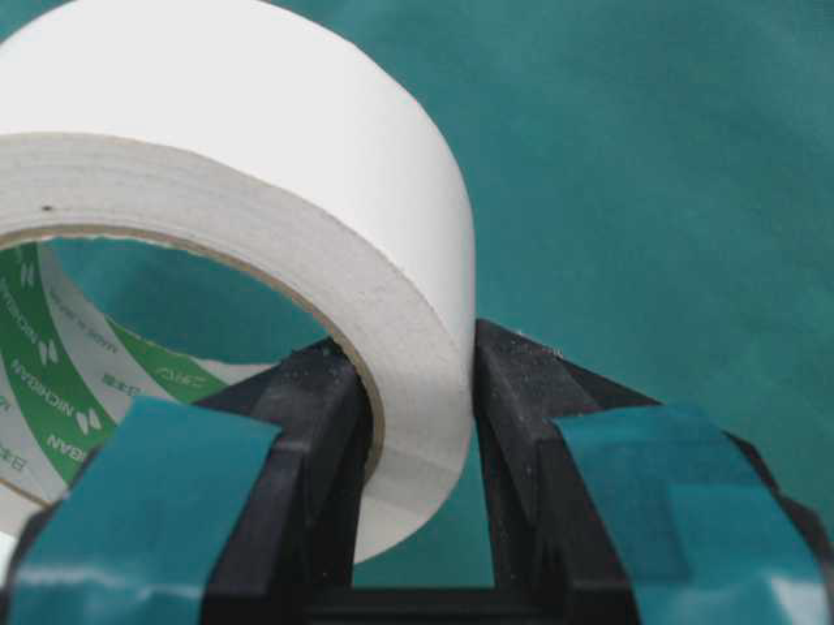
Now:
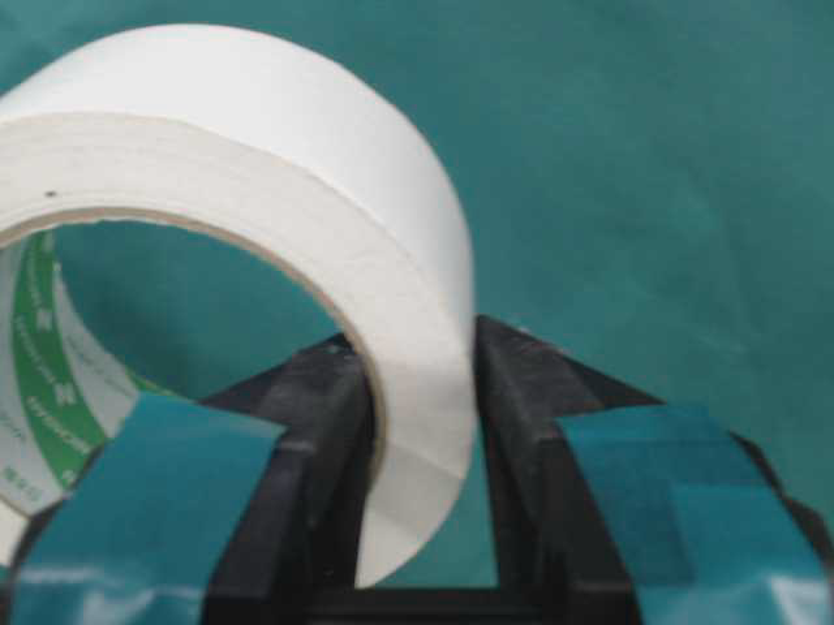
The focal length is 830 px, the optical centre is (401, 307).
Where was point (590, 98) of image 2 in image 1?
[585, 201]
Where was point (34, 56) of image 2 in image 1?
hidden
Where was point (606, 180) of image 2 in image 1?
[605, 272]
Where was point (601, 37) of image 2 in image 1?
[591, 148]
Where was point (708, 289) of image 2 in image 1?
[705, 366]
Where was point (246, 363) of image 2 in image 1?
hidden
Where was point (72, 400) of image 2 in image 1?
hidden
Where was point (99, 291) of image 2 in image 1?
hidden
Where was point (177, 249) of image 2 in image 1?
[229, 349]
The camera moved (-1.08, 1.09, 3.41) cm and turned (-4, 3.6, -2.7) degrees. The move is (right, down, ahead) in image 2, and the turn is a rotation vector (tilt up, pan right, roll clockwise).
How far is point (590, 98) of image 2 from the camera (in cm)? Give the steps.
Same point in image 1: (585, 201)
Lens distortion: small
Corrected for the turn = (585, 201) rotated by (4, -3.6, 2.7) degrees = (539, 151)
Disparity in y = 151 − 98 = 53 px
Pixels from centre = 151 − 307 = -156 px
Depth = (focal length × move down − pixels from centre × move ahead) / disparity = (830 × 1.09 − (-156) × 3.41) / 53 = (904.7 − (-531.96)) / 53 = 1436.66 / 53 = 27.1 cm
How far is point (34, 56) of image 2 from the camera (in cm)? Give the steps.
Same point in image 1: hidden, so can't triangulate
Estimated depth ≈ 28.8 cm
